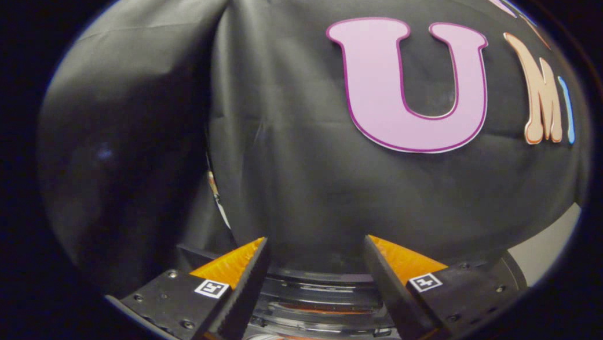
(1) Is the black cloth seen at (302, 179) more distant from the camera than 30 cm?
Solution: yes
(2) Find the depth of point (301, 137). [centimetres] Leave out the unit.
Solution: 34.5
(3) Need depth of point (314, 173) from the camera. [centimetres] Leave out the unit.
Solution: 35.8
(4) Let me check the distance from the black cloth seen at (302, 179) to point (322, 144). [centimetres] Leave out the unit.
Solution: 8.8
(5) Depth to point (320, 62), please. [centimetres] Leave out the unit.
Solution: 28.6
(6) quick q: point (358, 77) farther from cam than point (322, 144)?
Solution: no
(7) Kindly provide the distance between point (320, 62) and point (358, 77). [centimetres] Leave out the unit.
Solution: 7.5
